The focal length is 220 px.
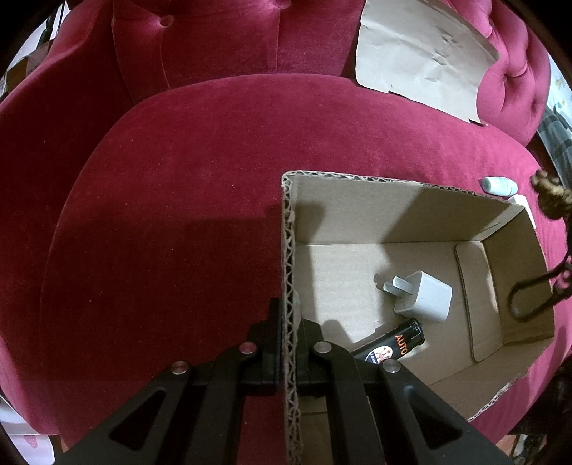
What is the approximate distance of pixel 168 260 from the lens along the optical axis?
141 mm

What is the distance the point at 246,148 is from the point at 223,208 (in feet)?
0.221

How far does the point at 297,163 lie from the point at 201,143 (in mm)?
98

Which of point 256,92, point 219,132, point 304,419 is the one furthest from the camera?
point 256,92

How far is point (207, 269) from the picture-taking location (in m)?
0.139

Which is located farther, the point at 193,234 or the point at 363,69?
the point at 363,69

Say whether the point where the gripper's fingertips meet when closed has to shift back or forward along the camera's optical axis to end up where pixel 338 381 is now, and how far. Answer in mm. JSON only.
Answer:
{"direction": "back", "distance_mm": 70}

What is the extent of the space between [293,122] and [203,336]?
0.208 m

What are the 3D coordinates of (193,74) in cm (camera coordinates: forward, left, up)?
(25.9, 14.7, 28.5)

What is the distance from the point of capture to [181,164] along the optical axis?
0.177m

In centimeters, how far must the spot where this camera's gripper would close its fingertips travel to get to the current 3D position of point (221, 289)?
3.9

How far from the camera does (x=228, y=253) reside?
14.4 centimetres

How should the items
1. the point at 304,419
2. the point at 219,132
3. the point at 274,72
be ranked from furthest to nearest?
the point at 274,72
the point at 219,132
the point at 304,419

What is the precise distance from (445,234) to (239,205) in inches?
6.41

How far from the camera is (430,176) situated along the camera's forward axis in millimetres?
180

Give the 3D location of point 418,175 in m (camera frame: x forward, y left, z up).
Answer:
(0.179, -0.136, 0.071)

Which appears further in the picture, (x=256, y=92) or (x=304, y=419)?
(x=256, y=92)

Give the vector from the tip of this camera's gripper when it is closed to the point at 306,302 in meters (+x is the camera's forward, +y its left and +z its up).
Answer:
(0.001, -0.015, 0.001)

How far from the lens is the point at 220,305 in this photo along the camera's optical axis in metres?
0.130

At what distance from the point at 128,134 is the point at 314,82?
0.859ft

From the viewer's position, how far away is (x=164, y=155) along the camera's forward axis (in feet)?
0.600

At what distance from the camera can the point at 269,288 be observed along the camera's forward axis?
13.5 cm

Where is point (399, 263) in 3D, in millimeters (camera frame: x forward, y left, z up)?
(144, -85, -12)

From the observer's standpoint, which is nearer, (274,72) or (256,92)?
(256,92)

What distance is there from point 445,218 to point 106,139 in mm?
389

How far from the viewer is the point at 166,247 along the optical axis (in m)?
0.145

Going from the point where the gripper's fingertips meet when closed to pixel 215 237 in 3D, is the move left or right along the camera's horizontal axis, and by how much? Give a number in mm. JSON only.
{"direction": "left", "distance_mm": 47}
